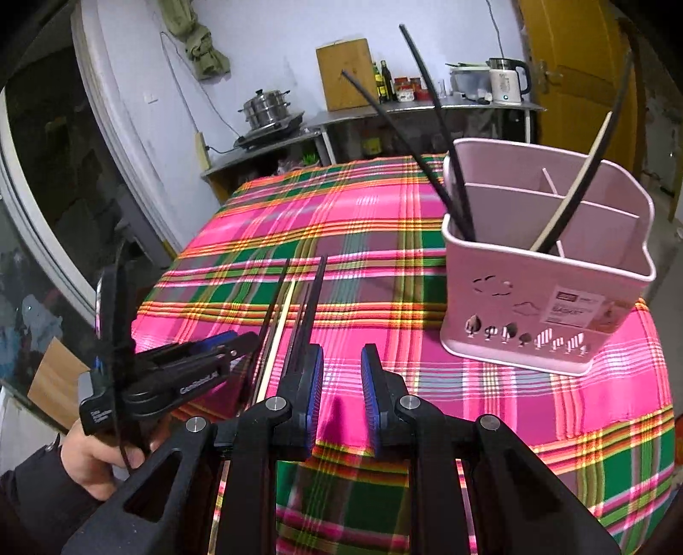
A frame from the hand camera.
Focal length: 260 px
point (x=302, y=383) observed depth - 92mm
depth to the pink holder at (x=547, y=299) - 117mm
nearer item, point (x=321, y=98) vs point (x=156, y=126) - Point (x=156, y=126)
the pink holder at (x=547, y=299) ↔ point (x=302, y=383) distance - 139mm
